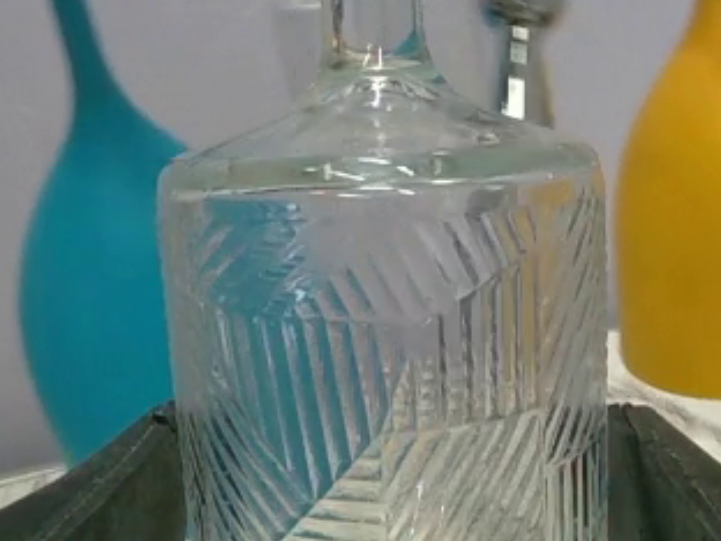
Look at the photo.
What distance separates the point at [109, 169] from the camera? 25.6 centimetres
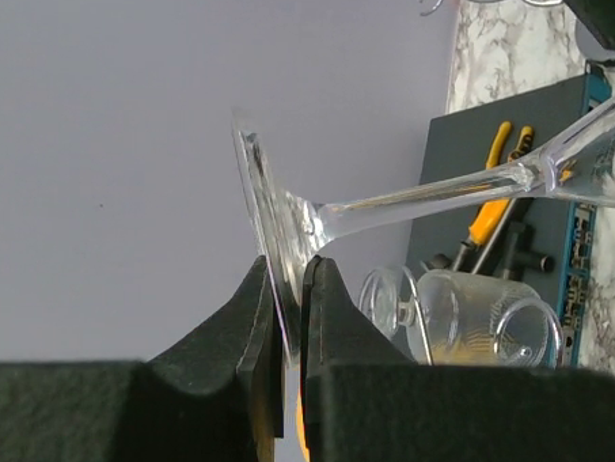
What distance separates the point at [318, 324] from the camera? 9.6 centimetres
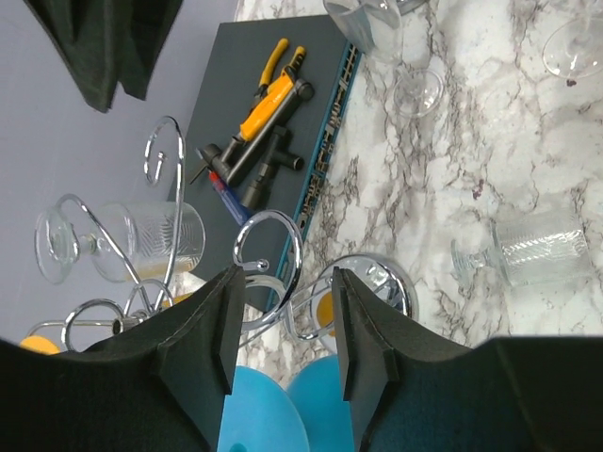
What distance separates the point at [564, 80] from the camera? 40.2 centimetres
